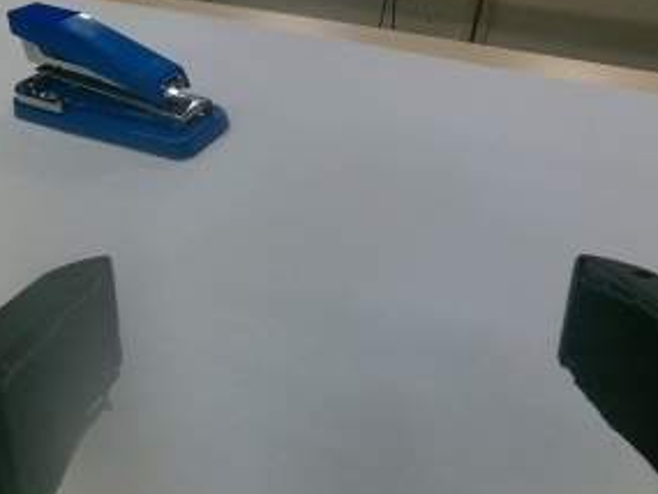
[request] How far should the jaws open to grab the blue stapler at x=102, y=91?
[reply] 5.8 centimetres
